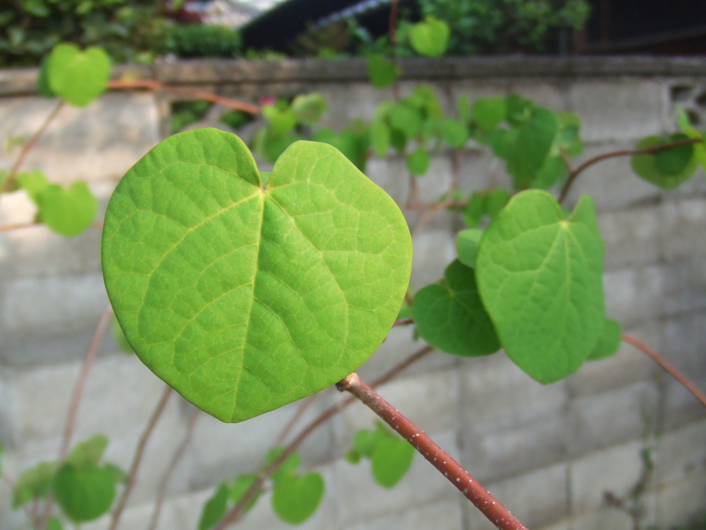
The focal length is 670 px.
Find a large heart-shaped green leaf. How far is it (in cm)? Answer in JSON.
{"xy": [252, 271], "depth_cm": 18.9}
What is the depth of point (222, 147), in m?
0.191
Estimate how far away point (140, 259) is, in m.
0.187
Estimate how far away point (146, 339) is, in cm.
18.6
